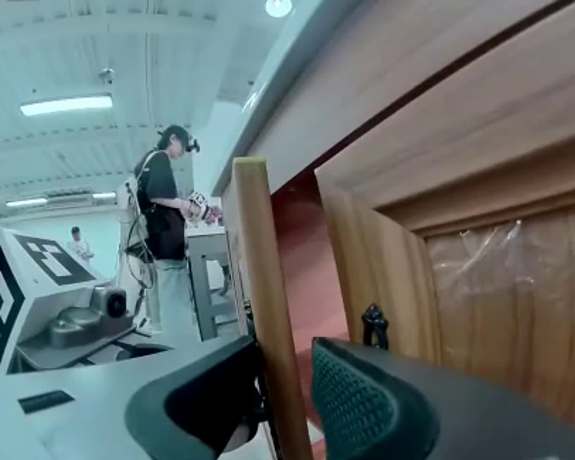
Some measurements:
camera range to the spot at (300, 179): 167 millimeters
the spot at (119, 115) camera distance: 2354 millimeters
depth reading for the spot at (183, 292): 1038 millimeters
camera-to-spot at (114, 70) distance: 1627 millimeters
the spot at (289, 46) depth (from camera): 117 millimeters
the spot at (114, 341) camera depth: 114 millimeters
